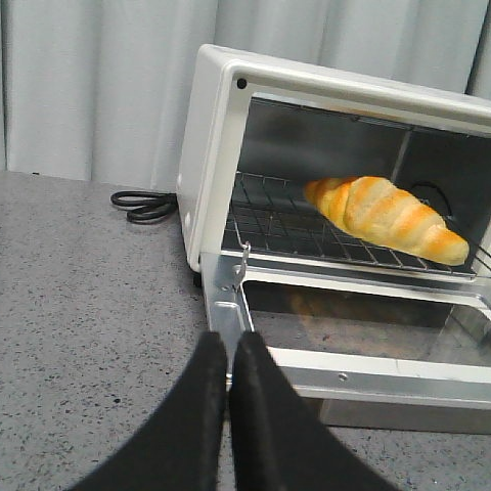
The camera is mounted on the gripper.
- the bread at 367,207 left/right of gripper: right
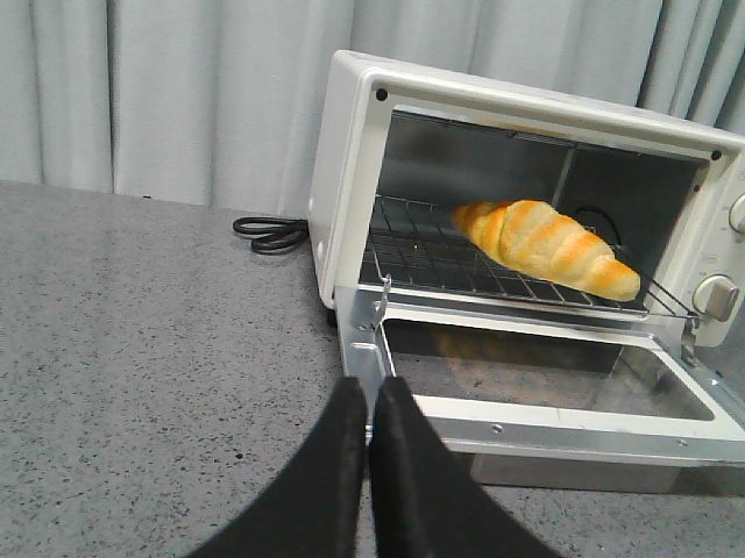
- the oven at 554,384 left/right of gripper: right
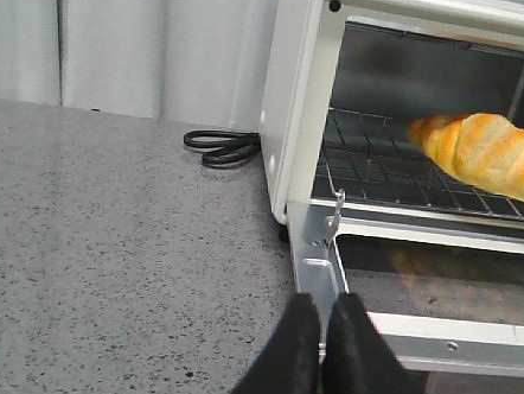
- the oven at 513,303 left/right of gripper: right
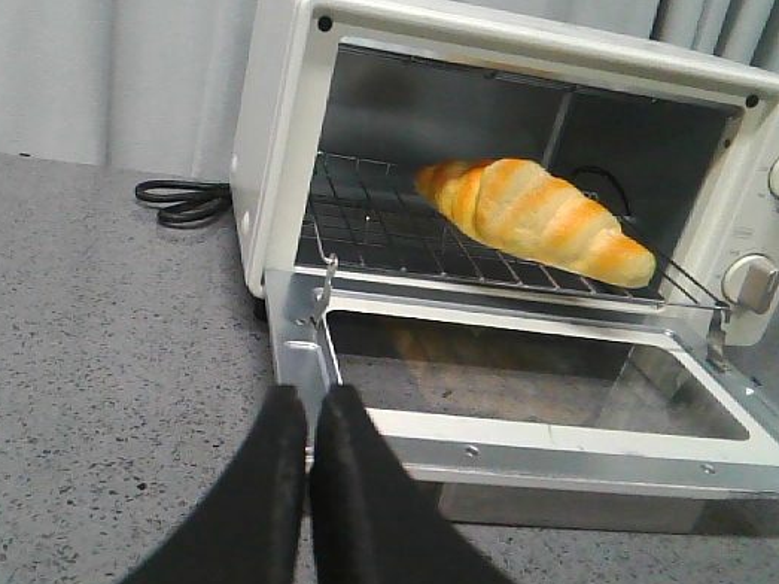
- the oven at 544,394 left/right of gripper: right
